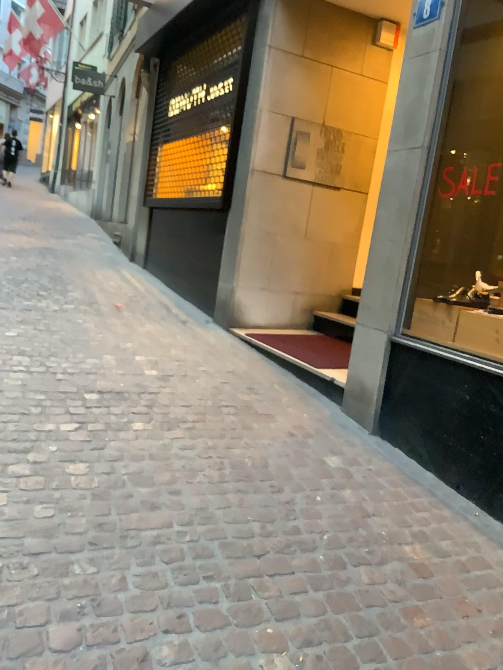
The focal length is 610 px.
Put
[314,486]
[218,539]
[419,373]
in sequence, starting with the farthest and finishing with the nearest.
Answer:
[419,373] → [314,486] → [218,539]

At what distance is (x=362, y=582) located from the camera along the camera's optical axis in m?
2.08

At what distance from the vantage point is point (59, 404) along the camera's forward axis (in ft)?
10.4

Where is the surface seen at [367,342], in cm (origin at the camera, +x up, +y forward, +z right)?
(-4, 348, 67)

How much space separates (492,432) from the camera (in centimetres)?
271

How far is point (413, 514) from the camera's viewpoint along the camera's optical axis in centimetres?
259

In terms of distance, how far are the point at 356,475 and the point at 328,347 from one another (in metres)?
2.05

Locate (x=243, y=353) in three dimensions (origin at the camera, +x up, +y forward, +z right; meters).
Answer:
(-0.14, 4.68, -0.06)

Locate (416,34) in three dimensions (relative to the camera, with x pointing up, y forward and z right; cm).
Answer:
(168, 334, 92)

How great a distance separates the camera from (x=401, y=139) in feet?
11.0

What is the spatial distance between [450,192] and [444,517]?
167 centimetres

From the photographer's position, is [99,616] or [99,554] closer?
[99,616]

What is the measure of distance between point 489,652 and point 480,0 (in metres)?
3.12

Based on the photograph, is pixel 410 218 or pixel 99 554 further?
pixel 410 218

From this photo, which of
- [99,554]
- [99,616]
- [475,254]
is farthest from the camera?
[475,254]

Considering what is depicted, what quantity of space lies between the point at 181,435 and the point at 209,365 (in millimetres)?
1254

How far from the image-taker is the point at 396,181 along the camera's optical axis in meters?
3.37

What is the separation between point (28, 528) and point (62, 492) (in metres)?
0.27

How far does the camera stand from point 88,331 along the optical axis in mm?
4523

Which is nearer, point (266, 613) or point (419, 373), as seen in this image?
point (266, 613)

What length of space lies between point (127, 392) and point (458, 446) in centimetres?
179

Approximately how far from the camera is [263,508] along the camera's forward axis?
8.02ft

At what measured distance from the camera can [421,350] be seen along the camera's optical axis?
123 inches
